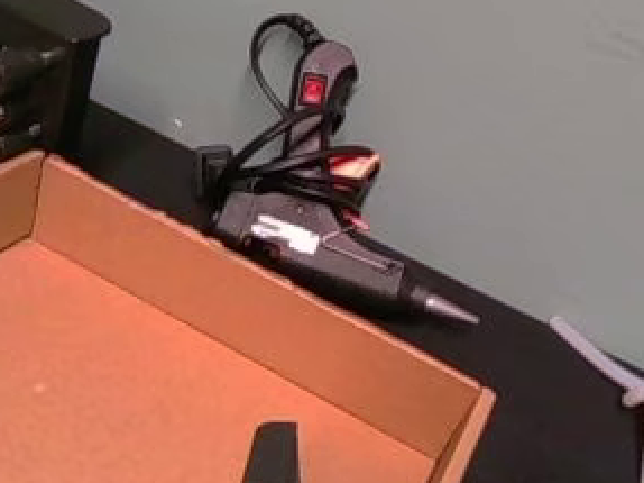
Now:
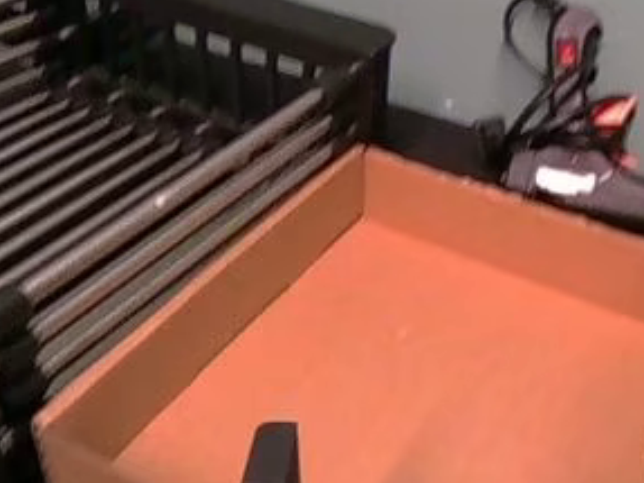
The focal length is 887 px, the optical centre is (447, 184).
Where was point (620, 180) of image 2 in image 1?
[346, 243]
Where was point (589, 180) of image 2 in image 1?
[311, 237]
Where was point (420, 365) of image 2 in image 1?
[48, 434]
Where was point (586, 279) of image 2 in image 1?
[283, 351]
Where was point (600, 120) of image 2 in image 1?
[336, 170]
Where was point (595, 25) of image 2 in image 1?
[351, 66]
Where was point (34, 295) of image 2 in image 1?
out of view
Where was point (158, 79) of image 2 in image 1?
out of view
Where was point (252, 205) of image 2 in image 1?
out of view
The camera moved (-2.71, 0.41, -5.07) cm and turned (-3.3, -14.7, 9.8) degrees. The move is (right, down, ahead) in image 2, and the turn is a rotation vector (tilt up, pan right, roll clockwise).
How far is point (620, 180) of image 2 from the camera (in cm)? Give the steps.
Same point in image 1: (346, 243)
Lens distortion: small
Corrected for the turn = (346, 243) rotated by (3.3, 14.7, -9.8) degrees = (581, 189)
Disparity in x = 581 - 620 = -39 px
Pixels from centre = 581 - 447 = 134 px
Depth = (focal length * move right - pixels from centre * move ahead) / disparity = (887 * (-2.71) - 134 * (-5.07)) / (-39) = (-2403.77 - (-679.38)) / (-39) = -1724.39 / (-39) = 44.2 cm
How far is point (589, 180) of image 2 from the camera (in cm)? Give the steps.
Same point in image 1: (311, 237)
Lens distortion: small
Corrected for the turn = (311, 237) rotated by (3.3, 14.7, -9.8) degrees = (546, 188)
Disparity in x = 546 - 589 = -43 px
Pixels from centre = 546 - 447 = 99 px
Depth = (focal length * move right - pixels from centre * move ahead) / disparity = (887 * (-2.71) - 99 * (-5.07)) / (-43) = (-2403.77 - (-501.93)) / (-43) = -1901.84 / (-43) = 44.2 cm
